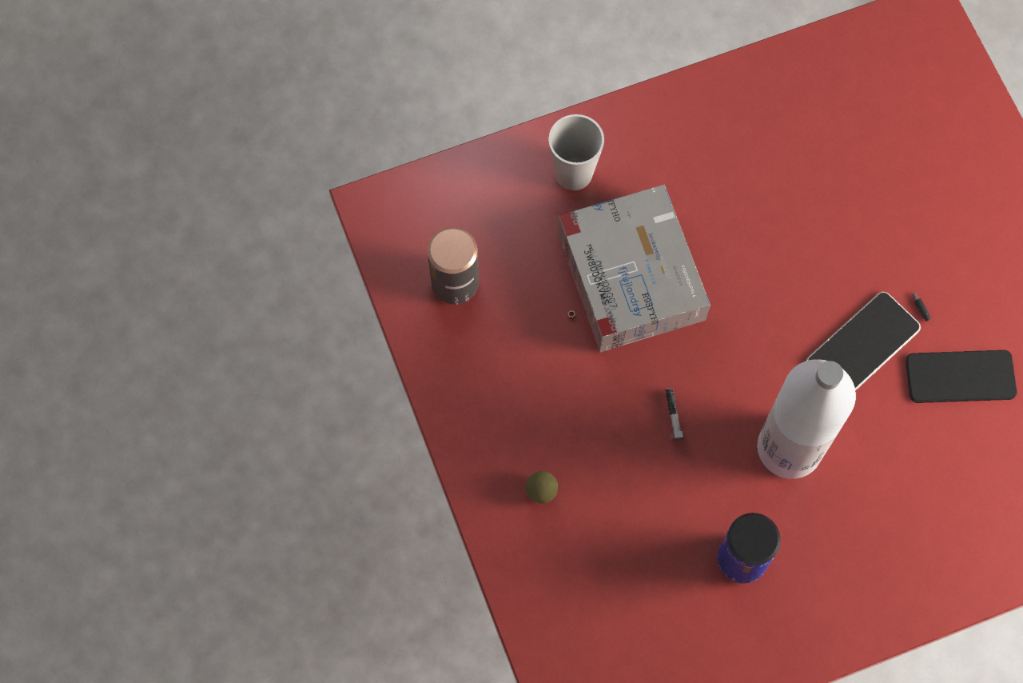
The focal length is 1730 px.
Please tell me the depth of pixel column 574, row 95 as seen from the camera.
3.50 m
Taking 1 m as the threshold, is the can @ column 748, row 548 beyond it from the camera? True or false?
true
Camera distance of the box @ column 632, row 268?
2.34 m
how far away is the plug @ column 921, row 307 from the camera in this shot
2.38 m
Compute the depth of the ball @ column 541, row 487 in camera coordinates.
2.26 m
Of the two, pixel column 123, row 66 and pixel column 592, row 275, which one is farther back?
pixel column 123, row 66
